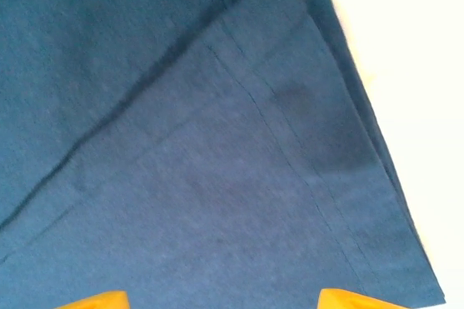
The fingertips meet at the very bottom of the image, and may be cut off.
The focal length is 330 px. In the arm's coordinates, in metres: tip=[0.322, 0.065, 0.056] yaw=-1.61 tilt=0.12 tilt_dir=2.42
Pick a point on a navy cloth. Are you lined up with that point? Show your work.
Navy cloth: at (167, 142)
Going straight down, the gripper lands at: (229, 211)
Error right in the picture ≈ -0.021 m
Error up in the picture ≈ 0.030 m
Picture right, in the arm's axes = (cos(yaw), sin(yaw)) = (cos(-1.61), sin(-1.61)) = (-0.039, -0.999)
Picture up, in the arm's axes = (-sin(yaw), cos(yaw)) = (0.999, -0.039)
Move = error right × picture right + error up × picture up = -0.021 × (-0.039, -0.999) + 0.030 × (0.999, -0.039) = (0.031, 0.020) m
New position = tip + move = (0.322, 0.065) + (0.031, 0.020) = (0.353, 0.085) m
Distance to move = √(0.031² + 0.020²) = 0.037 m
Lined up (within 0.02 m)? 0.037 ≥ 0.02, so no
